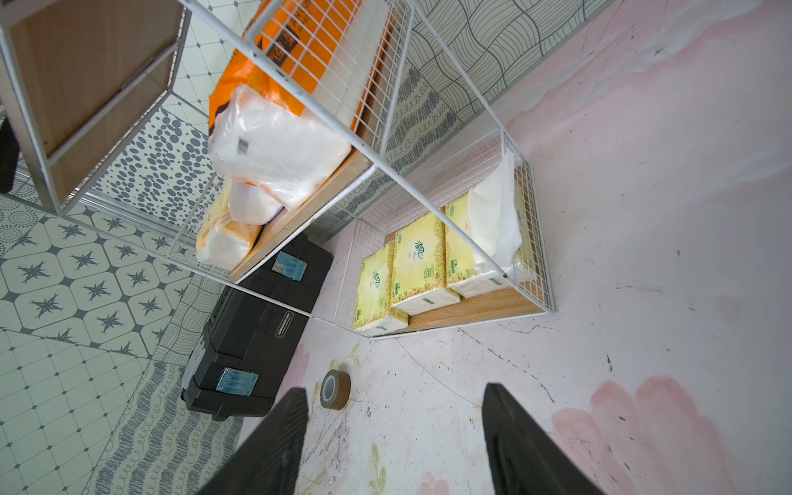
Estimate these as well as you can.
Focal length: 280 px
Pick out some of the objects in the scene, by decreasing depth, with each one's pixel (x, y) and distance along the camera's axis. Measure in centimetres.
- black toolbox: [243, 331]; 61.3 cm
- brown tape roll: [335, 387]; 46.7 cm
- yellow tissue pack: [374, 315]; 42.1 cm
- yellow tissue pack: [419, 281]; 36.2 cm
- yellow tissue pack: [462, 276]; 31.9 cm
- white plastic bag: [493, 220]; 30.8 cm
- yellow tissue pack: [222, 242]; 28.6 cm
- white plastic bag: [248, 203]; 25.8 cm
- white wire shelf rack: [343, 61]; 16.7 cm
- orange plastic package: [302, 38]; 15.0 cm
- white plastic bag: [255, 140]; 14.9 cm

